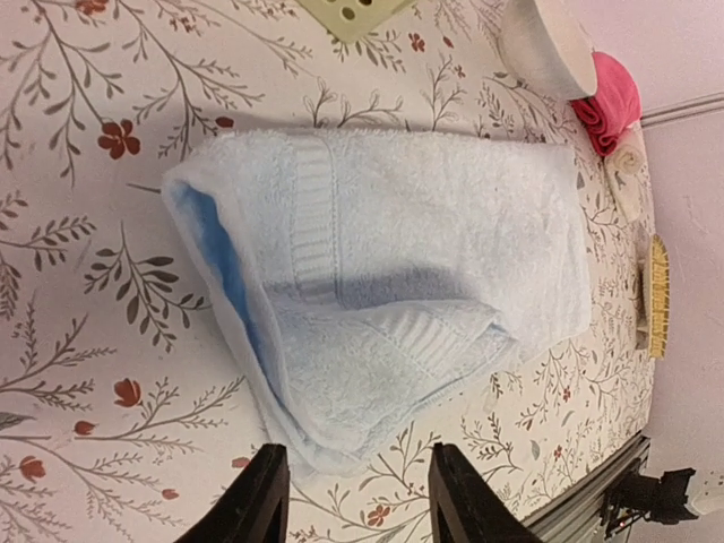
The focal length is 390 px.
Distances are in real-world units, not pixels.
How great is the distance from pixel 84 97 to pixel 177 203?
0.080m

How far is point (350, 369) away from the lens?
15.8 cm

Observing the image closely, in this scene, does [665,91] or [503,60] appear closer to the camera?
[503,60]

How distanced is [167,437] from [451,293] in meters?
0.164

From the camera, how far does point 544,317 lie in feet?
0.925

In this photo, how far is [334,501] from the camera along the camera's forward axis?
0.594 ft

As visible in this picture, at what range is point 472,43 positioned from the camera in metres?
0.282

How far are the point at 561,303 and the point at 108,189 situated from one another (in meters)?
0.330

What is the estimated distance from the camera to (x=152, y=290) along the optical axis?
0.141 metres

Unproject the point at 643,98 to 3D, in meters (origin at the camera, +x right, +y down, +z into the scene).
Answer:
(0.643, -0.378, 0.650)

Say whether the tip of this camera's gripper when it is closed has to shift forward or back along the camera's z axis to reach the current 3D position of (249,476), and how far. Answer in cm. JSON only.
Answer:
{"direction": "back", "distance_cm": 1.9}

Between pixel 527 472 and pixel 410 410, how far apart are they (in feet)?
0.664

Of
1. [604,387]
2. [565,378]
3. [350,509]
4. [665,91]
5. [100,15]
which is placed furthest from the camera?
[665,91]

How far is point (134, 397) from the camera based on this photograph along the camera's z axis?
0.433 ft

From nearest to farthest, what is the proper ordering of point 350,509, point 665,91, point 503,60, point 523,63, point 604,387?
point 350,509 → point 523,63 → point 503,60 → point 604,387 → point 665,91

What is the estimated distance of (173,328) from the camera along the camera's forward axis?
145 mm

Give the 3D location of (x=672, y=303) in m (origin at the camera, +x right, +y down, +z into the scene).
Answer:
(0.657, 0.078, 0.620)

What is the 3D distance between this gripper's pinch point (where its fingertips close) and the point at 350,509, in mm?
125

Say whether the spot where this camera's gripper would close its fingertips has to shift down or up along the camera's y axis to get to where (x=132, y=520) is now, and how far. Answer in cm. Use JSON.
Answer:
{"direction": "down", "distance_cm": 5.9}

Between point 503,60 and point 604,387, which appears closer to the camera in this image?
point 503,60

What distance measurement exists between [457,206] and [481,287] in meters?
0.052

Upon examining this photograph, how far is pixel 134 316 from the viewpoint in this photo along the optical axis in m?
0.136

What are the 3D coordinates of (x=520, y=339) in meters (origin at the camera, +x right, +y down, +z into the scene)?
(0.119, 0.054, 0.261)

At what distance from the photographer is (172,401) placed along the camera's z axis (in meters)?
0.141

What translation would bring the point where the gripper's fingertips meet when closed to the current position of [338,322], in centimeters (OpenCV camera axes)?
(-0.8, -2.9, 6.3)

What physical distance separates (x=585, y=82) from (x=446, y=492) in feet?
1.215

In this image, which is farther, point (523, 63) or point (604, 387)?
point (604, 387)
